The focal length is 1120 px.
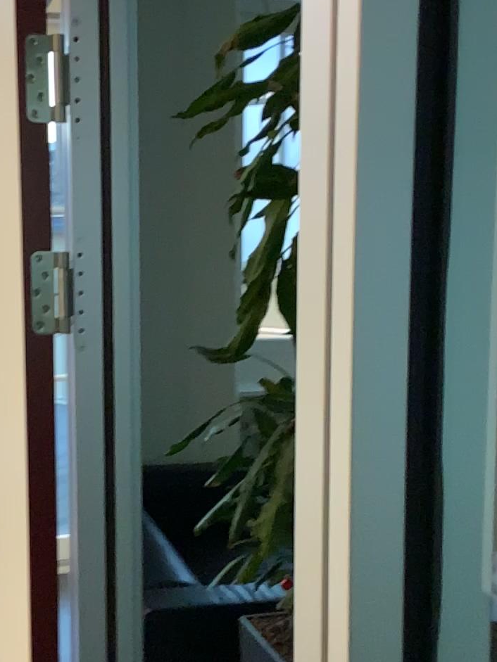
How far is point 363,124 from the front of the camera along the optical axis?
2.03 feet

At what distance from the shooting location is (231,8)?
4467 millimetres

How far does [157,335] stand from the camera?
4803mm

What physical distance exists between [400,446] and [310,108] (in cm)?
21

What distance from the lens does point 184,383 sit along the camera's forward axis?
15.7ft

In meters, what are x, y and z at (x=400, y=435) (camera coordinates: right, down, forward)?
(0.09, 0.06, 0.64)

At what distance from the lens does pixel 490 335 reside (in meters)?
0.66

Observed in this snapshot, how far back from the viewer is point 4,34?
1.60 metres

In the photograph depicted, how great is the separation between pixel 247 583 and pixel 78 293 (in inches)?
50.7

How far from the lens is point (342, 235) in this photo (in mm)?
638

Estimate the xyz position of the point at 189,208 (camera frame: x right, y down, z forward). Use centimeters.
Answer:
(-25, -52, 482)

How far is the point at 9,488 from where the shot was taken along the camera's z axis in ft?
5.44

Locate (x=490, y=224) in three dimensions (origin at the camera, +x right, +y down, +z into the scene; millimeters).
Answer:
(136, -60, 643)

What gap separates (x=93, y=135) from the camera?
1.56 metres
